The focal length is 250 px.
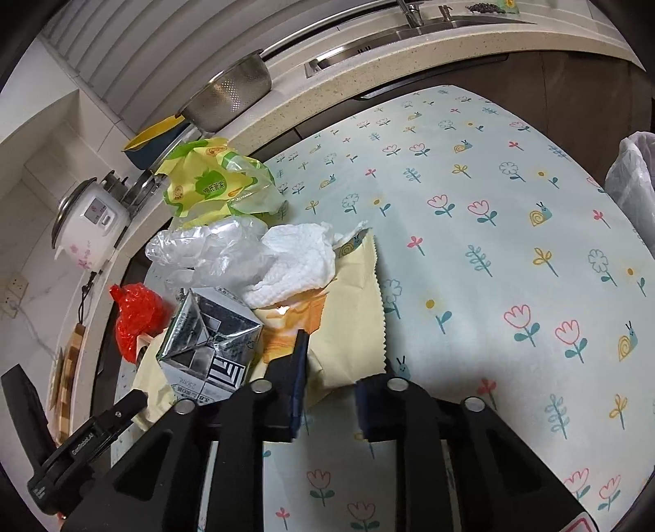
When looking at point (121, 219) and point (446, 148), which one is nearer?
point (446, 148)

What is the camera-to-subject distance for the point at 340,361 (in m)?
0.101

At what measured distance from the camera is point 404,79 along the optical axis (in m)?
0.280

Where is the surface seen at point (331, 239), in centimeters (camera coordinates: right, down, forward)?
(0.1, -2.3, 16.0)

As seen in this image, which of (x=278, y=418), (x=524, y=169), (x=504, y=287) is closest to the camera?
(x=278, y=418)

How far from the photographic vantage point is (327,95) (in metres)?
0.299

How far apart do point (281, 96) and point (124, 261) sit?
0.513 metres

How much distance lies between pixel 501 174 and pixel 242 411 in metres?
0.208

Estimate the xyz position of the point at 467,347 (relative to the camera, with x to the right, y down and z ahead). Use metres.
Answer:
(0.068, 0.036, 0.109)

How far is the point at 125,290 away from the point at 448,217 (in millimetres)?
362

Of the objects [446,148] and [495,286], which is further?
[446,148]

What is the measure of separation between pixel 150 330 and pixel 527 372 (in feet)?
1.219

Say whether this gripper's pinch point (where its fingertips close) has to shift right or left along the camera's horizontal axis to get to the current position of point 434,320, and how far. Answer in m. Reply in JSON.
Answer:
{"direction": "right", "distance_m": 0.055}

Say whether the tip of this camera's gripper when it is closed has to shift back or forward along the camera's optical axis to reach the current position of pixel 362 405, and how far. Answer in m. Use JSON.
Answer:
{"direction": "back", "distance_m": 0.055}

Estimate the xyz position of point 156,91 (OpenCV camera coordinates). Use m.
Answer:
(-0.672, -0.716, 0.616)

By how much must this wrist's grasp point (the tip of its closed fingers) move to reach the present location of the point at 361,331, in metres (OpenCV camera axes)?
(0.013, -0.011, -0.018)

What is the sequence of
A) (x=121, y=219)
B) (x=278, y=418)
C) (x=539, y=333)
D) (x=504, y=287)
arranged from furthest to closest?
(x=121, y=219), (x=504, y=287), (x=539, y=333), (x=278, y=418)

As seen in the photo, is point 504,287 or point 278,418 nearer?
point 278,418

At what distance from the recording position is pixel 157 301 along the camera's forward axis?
28.1cm

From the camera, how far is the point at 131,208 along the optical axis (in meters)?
0.610

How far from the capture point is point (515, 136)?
0.509 feet

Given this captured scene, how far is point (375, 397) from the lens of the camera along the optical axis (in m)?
0.076

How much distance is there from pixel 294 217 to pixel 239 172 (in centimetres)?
6.9

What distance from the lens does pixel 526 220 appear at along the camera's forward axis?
0.395 feet

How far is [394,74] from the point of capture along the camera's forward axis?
273 millimetres

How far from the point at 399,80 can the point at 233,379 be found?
1.340ft

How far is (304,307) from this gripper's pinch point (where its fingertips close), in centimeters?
2.9
